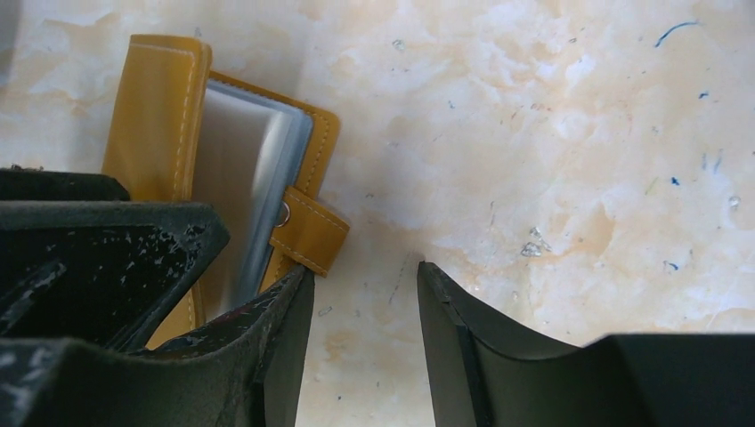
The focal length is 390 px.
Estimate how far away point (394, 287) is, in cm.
15.4
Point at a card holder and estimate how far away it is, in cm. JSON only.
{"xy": [218, 142], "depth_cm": 13.6}
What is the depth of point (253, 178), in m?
0.14
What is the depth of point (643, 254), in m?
0.15
